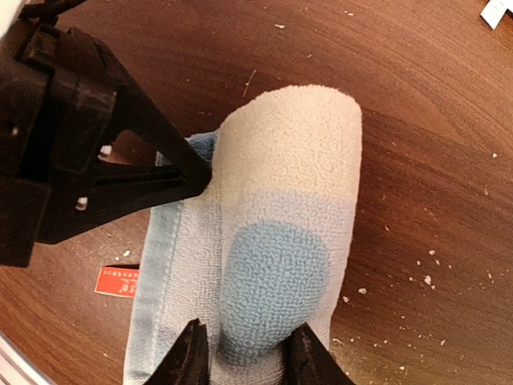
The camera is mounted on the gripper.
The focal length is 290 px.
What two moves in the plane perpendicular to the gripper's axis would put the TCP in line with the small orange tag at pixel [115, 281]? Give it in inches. left: 2.9 inches and down: 1.1 inches
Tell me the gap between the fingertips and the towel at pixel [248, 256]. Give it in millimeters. 29 millimeters
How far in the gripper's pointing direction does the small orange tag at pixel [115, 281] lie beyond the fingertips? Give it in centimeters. 5.0 centimeters
